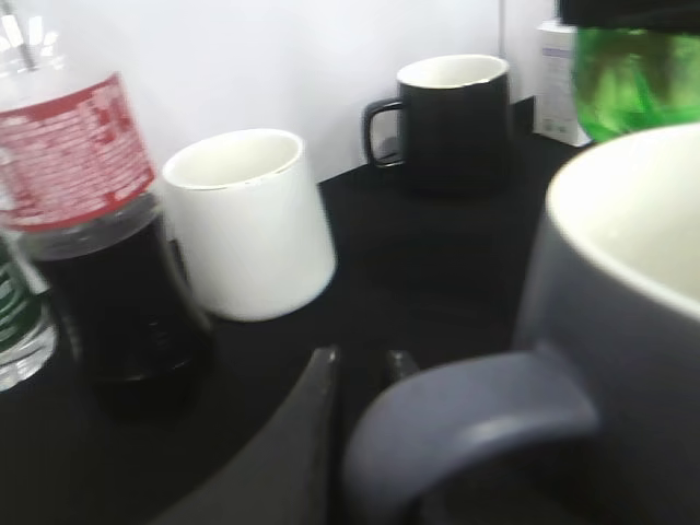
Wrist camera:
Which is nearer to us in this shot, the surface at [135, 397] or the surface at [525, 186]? the surface at [135, 397]
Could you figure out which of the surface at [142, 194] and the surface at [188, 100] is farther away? the surface at [188, 100]
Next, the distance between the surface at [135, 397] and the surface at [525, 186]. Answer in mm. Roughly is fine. ~295 mm
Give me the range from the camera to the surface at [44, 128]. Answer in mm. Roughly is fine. ~177 mm
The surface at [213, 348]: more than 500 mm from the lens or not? nope
